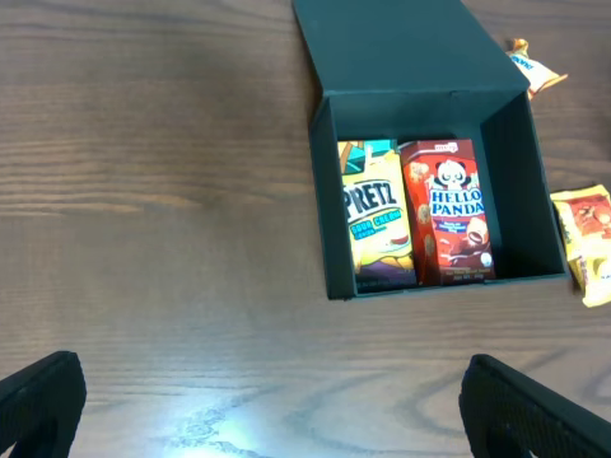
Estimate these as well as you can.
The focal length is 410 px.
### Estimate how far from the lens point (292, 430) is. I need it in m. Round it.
Point (292, 430) sits about 0.39 metres away.

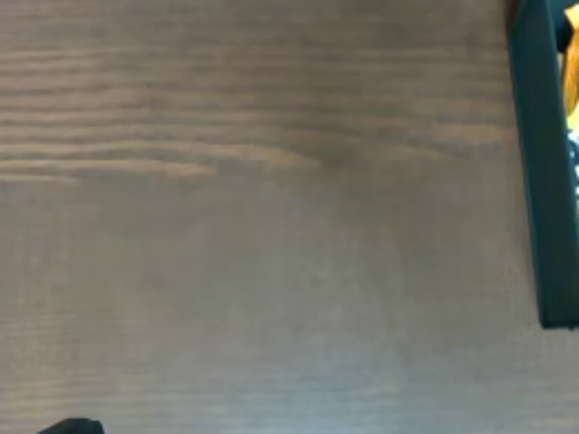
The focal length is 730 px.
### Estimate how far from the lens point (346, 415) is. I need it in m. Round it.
Point (346, 415) sits about 0.40 metres away.

